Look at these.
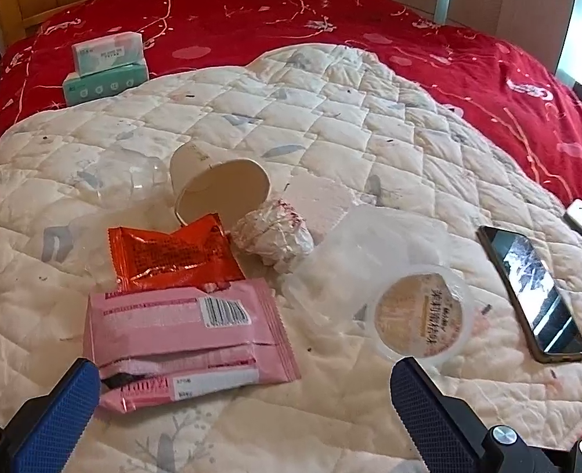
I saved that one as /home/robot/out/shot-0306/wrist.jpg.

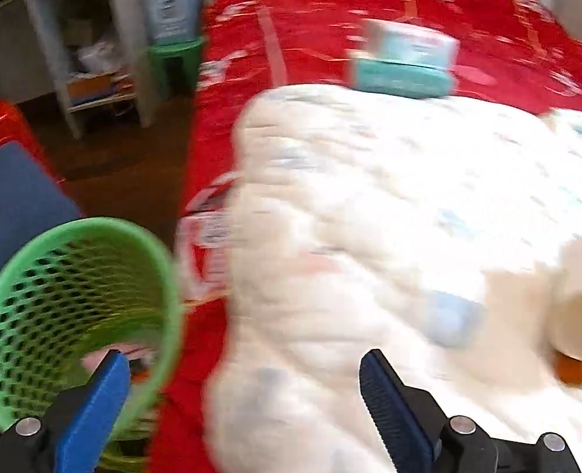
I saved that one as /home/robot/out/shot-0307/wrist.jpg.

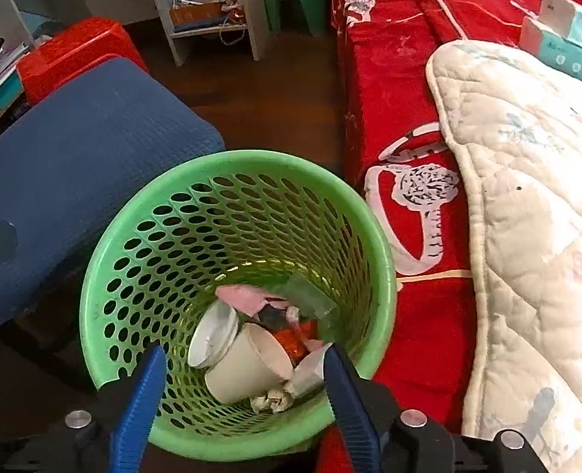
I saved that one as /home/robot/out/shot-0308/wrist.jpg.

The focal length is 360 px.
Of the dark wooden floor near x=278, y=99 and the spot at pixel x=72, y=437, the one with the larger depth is the dark wooden floor near x=278, y=99.
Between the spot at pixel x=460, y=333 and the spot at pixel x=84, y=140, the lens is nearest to the spot at pixel x=460, y=333.
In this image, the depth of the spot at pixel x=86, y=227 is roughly thirty-five centimetres.
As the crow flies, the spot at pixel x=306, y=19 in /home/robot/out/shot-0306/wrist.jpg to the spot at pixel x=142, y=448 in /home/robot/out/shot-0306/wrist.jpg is one hundred twenty-four centimetres.
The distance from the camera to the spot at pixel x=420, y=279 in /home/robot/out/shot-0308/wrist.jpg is twenty-five centimetres.
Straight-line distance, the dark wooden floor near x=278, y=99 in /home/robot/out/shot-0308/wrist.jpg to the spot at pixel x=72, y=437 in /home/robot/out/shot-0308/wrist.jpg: one hundred twenty-three centimetres.
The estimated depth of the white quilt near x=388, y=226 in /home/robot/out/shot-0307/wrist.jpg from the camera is twenty-six centimetres.
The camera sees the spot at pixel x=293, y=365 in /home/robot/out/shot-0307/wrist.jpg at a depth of twenty centimetres.
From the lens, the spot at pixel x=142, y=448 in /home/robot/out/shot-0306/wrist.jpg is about sixteen centimetres away.
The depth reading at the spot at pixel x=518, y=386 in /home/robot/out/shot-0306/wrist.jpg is twenty-one centimetres.
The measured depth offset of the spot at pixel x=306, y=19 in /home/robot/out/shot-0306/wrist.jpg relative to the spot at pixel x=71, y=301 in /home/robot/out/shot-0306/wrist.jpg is eighty-two centimetres.
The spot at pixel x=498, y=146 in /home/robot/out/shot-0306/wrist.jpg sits fifty-two centimetres from the camera.
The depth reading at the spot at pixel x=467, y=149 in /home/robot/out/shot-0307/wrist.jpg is thirty-seven centimetres.
